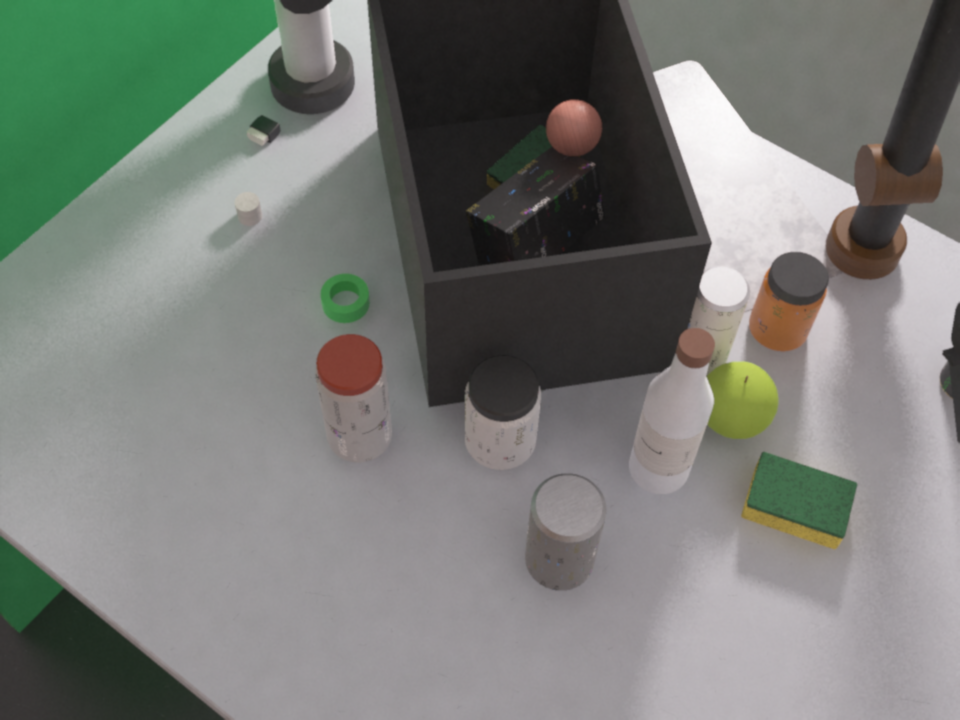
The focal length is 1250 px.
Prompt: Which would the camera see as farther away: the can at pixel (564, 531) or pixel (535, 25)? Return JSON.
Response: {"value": "pixel (535, 25)"}

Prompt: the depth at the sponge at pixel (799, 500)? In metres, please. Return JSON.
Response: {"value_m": 1.19}

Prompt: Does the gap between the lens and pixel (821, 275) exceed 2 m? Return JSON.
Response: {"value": false}

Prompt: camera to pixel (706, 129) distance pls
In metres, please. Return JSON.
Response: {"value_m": 1.47}

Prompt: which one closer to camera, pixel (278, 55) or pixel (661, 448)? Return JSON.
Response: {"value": "pixel (661, 448)"}

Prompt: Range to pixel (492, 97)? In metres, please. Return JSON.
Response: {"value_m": 1.44}

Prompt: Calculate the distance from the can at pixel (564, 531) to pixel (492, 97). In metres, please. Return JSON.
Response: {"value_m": 0.59}

